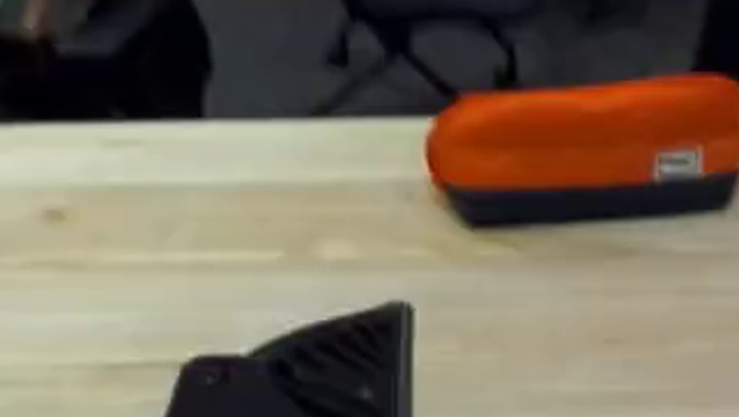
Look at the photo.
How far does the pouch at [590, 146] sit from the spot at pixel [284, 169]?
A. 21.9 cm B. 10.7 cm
A.
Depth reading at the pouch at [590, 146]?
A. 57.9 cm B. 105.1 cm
A.
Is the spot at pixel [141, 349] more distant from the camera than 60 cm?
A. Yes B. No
B.
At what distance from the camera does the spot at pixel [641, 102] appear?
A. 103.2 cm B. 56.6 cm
B.
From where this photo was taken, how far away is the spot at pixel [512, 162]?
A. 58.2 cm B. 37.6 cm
A.
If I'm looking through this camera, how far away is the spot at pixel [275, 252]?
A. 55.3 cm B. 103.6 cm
A.
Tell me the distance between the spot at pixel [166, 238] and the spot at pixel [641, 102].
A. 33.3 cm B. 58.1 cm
A.
